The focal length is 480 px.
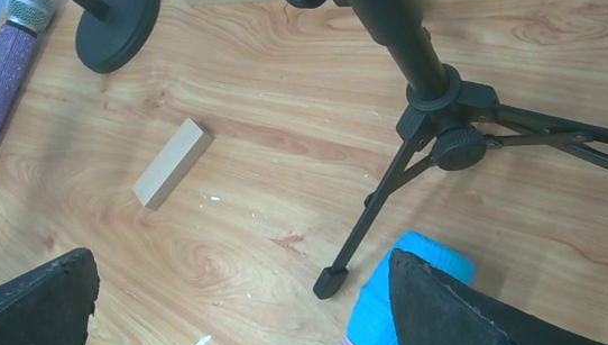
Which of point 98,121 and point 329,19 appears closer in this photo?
point 329,19

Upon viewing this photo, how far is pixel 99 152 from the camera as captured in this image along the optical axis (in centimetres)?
43.7

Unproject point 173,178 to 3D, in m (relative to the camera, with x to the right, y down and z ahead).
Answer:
(-0.102, 0.005, 0.366)

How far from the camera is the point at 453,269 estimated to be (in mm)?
220

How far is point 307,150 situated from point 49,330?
0.230 meters

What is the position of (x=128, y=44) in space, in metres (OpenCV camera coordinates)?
(-0.167, -0.121, 0.449)

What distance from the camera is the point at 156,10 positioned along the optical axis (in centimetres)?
46.0

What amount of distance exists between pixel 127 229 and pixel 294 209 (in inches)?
6.21

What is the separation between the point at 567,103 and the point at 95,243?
354 mm

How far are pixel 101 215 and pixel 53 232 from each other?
0.069 meters

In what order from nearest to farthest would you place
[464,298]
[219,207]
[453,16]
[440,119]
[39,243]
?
[464,298]
[440,119]
[453,16]
[219,207]
[39,243]

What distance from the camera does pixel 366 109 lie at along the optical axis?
31.2cm

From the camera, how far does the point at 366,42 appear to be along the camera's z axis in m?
0.330

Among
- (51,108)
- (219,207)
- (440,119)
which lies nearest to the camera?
(440,119)

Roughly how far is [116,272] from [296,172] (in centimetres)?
17.6

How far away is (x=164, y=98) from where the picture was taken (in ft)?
1.363

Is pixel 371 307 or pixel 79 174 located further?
pixel 79 174

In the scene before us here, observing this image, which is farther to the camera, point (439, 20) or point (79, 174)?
point (79, 174)

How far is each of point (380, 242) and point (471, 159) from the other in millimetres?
82

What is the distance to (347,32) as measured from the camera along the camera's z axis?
1.118ft

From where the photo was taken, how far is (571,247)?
23.4cm

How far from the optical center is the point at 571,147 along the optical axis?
0.753ft

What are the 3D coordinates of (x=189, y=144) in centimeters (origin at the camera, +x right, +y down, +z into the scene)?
(-8.8, -2.1, 36.2)
